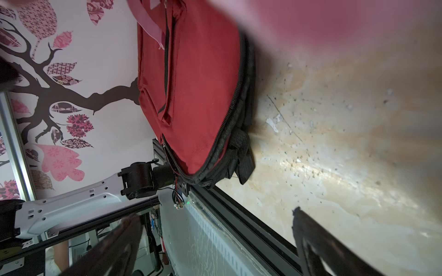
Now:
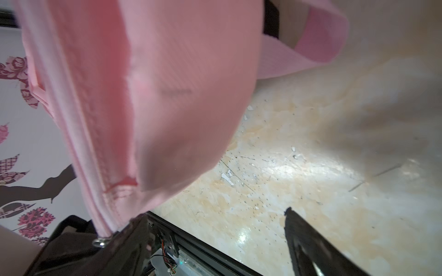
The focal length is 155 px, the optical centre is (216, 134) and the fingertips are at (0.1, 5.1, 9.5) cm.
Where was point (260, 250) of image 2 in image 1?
[282, 206]
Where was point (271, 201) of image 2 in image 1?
[322, 154]
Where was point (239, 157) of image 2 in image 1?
[300, 100]
